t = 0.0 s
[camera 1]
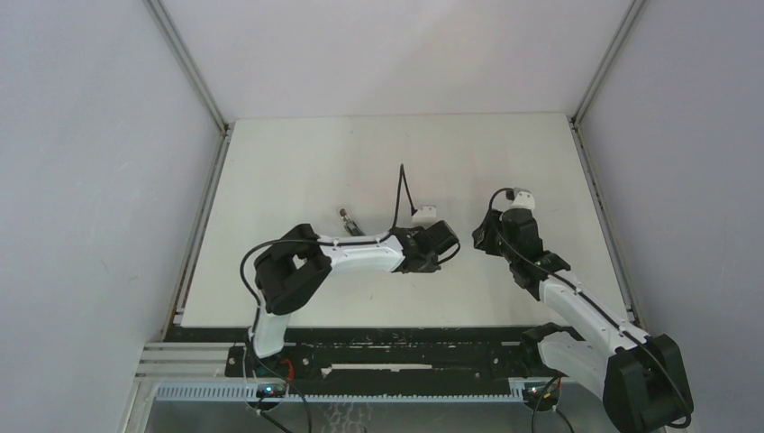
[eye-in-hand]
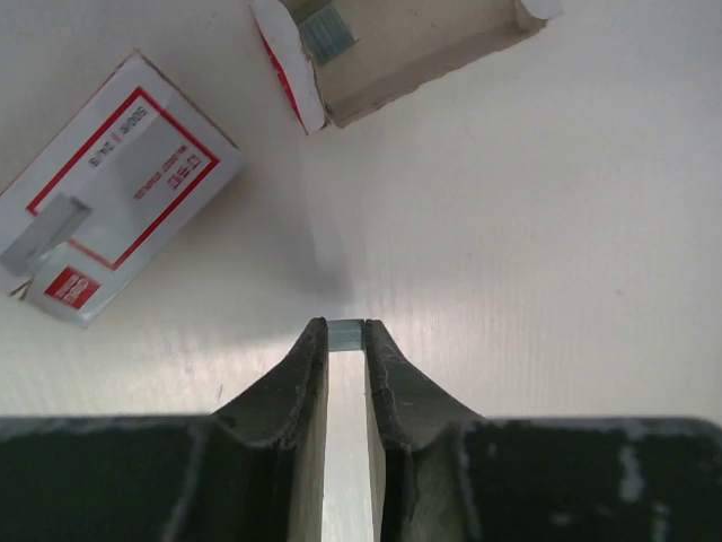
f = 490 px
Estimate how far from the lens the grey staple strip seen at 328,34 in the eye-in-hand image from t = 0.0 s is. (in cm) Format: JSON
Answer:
{"estimate_cm": 13.6}
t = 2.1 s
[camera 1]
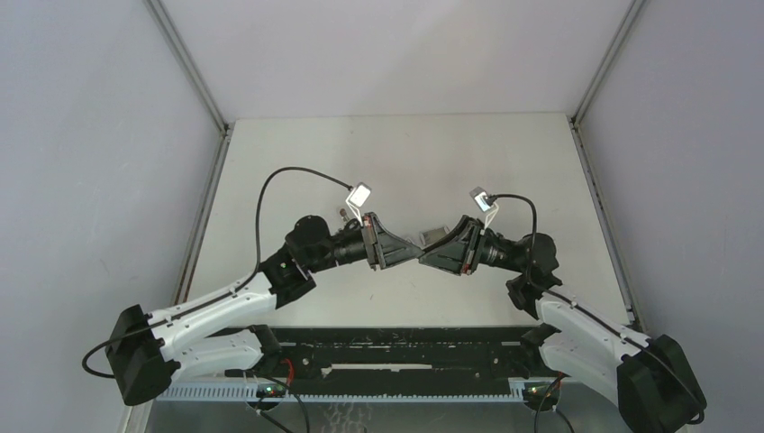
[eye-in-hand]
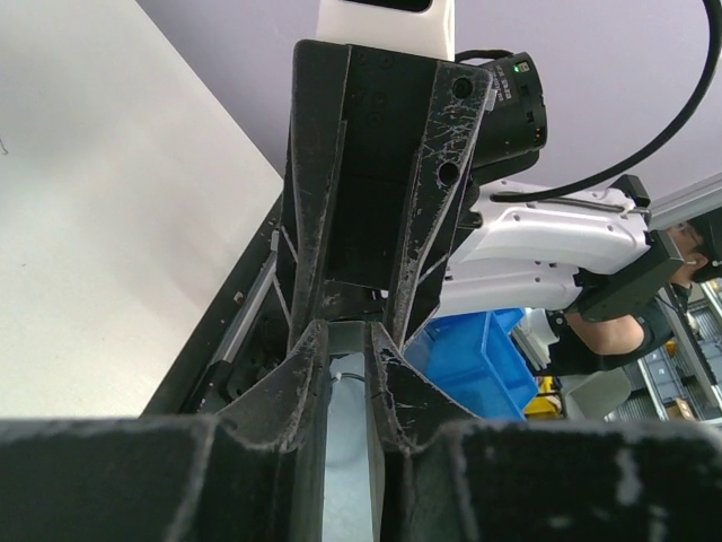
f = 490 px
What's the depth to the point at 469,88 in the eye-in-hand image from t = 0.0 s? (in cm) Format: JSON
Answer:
{"estimate_cm": 15.3}
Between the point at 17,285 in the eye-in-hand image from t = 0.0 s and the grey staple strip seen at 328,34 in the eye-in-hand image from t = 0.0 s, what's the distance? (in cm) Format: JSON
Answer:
{"estimate_cm": 10.6}
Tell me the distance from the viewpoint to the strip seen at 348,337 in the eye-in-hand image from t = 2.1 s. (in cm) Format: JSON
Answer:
{"estimate_cm": 15.5}
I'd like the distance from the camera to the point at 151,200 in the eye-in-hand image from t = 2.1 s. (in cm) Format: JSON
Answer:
{"estimate_cm": 48.3}
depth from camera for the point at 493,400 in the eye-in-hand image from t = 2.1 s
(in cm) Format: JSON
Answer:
{"estimate_cm": 76.8}
